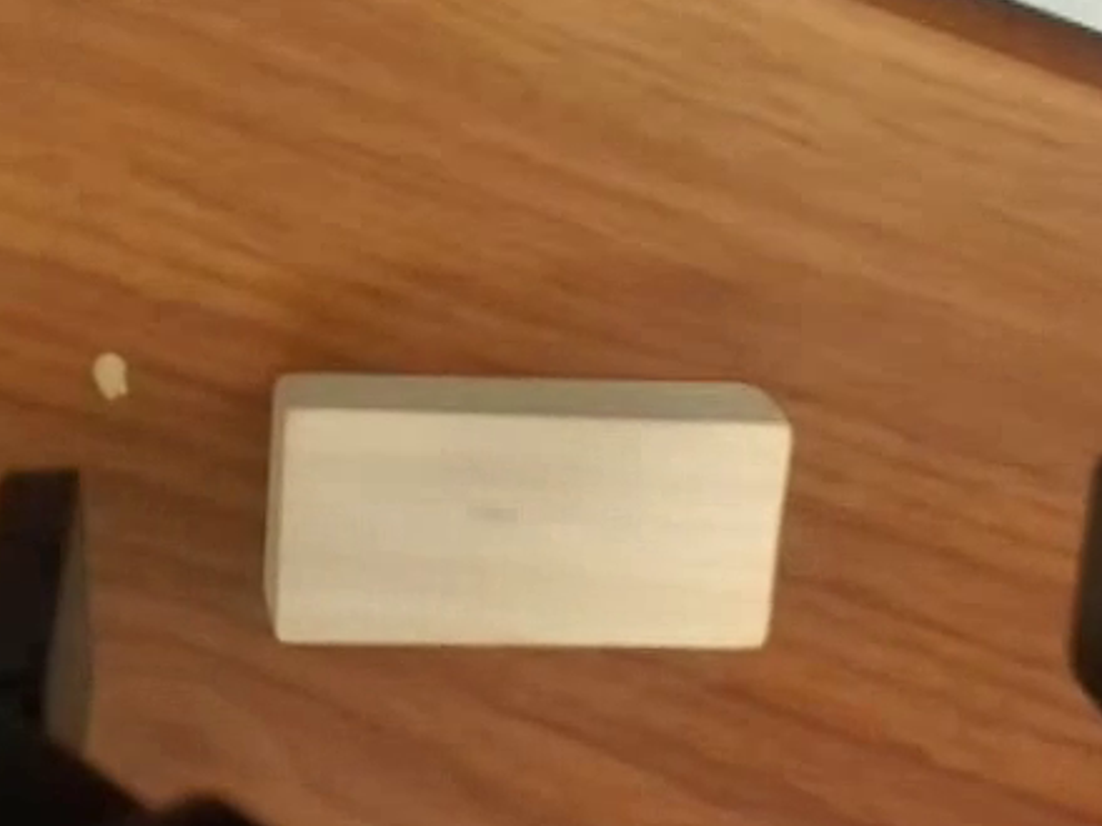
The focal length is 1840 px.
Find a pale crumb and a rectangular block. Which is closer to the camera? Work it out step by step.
Pale crumb: at (113, 379), depth ≈ 22.1 cm
Rectangular block: at (524, 529), depth ≈ 20.0 cm
Comparison: 20.0 < 22.1
Closer to the camera: rectangular block
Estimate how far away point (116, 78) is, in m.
0.214
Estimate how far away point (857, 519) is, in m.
0.234
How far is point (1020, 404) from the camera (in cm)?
23.2
